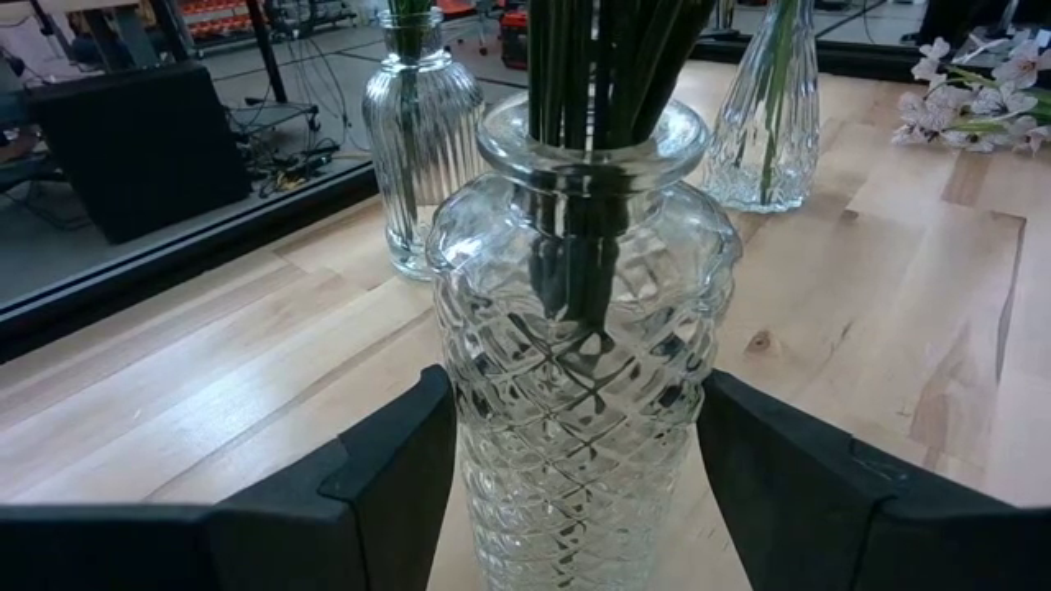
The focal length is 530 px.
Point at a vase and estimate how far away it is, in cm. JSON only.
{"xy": [585, 248], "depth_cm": 8.3}
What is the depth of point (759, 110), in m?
0.31
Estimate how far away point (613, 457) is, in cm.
10.0
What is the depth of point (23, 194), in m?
2.38
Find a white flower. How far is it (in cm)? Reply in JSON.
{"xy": [1020, 71], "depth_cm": 39.4}
